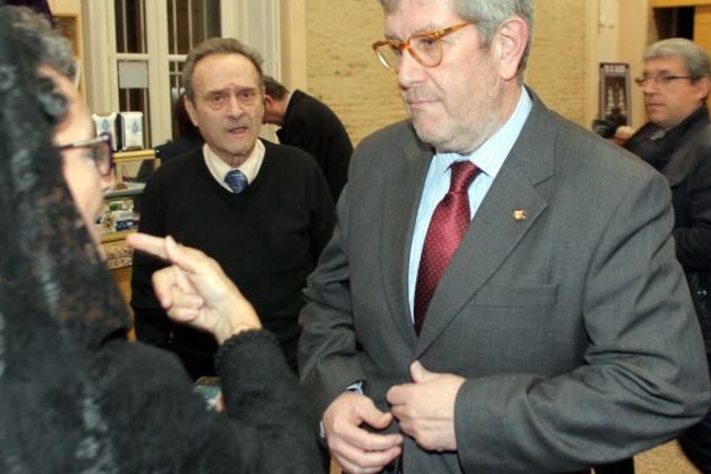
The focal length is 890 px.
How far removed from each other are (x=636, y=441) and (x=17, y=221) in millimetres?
1096

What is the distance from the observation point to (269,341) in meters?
1.32

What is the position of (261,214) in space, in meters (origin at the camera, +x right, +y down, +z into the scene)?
(-0.31, -0.07, 2.93)

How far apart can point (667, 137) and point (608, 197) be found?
2.20 metres

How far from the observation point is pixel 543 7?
1169cm

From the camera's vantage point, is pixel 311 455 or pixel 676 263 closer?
pixel 311 455

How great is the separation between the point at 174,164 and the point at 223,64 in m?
0.41

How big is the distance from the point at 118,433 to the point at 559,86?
12.0m

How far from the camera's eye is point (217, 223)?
9.46ft

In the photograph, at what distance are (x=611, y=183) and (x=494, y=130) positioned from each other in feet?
0.87

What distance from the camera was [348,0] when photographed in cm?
801

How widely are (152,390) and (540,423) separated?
0.73 meters

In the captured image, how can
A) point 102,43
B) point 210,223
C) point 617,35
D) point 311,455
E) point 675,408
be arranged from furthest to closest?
point 617,35, point 102,43, point 210,223, point 675,408, point 311,455

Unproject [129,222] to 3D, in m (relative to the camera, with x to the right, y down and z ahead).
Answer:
(-1.12, -0.07, 4.47)

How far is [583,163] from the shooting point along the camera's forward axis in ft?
5.41

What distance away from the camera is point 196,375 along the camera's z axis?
289cm

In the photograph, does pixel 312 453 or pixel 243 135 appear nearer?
pixel 312 453

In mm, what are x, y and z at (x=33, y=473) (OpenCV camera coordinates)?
(-325, 239, 915)

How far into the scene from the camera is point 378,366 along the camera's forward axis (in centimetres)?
180

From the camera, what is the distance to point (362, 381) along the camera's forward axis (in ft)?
6.02

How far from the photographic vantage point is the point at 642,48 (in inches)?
585

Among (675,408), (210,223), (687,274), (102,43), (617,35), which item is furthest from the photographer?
(617,35)

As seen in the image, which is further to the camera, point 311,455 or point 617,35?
point 617,35
